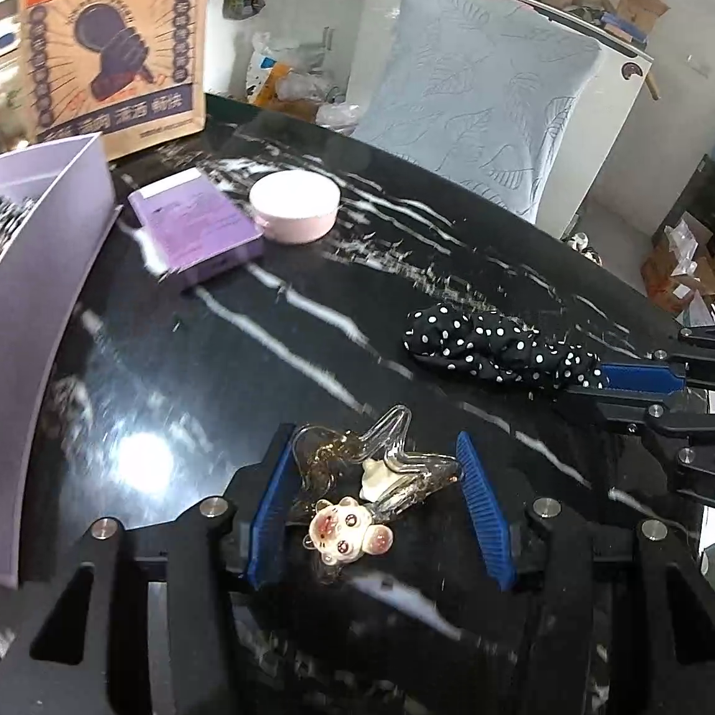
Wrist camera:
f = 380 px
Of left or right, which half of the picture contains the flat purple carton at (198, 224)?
Left
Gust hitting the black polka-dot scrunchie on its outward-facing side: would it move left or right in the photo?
Left
